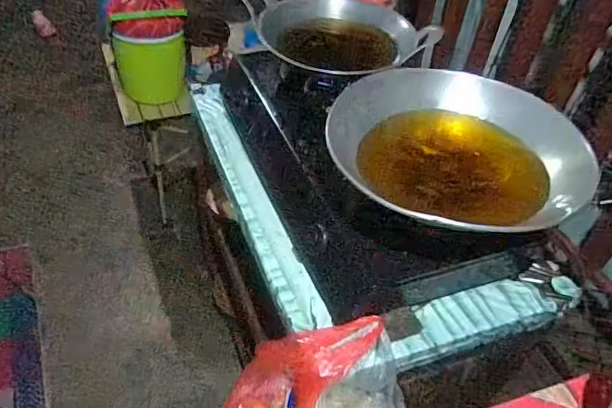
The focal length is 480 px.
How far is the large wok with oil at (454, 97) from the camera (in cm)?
76.7
